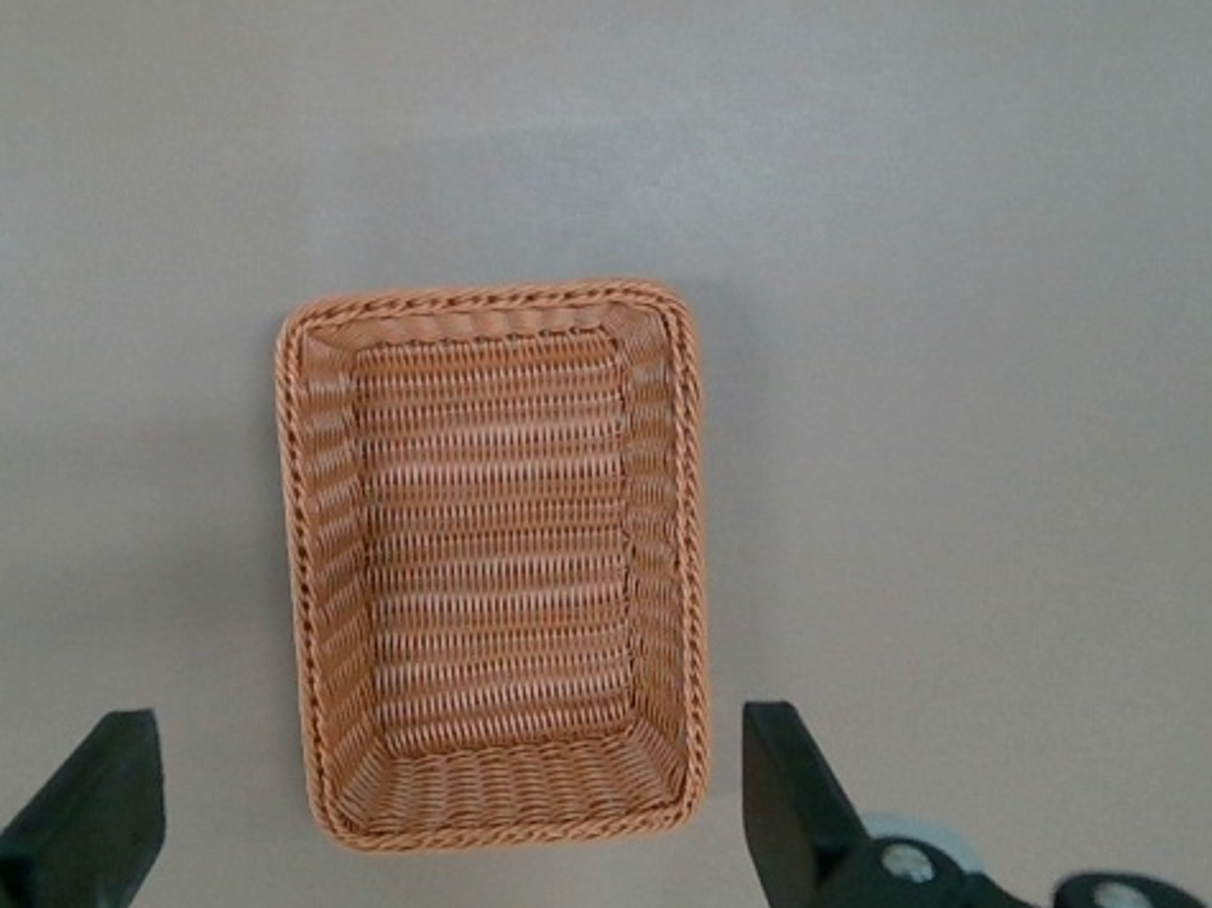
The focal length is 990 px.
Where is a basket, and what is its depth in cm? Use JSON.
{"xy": [493, 567], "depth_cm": 63.6}
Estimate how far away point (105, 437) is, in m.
0.629
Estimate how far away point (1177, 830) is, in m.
0.666
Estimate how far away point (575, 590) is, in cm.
63.8
